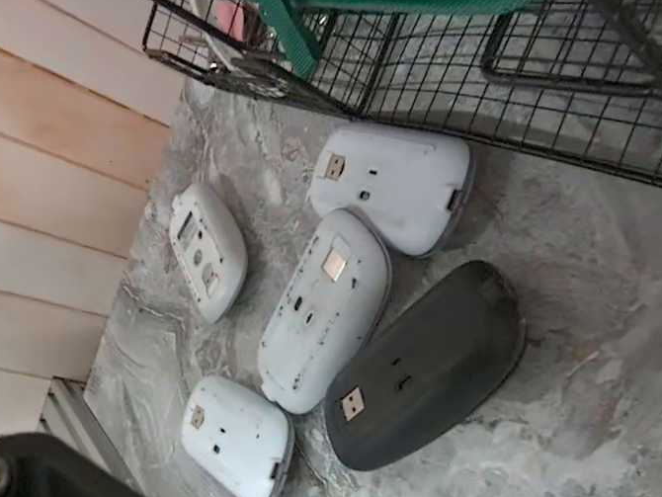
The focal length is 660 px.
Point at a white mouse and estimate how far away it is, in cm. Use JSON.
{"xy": [238, 434], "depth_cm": 39.6}
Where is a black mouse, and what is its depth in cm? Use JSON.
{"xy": [436, 360], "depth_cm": 28.8}
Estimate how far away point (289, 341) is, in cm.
37.6
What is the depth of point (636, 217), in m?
0.255
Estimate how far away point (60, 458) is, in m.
0.119
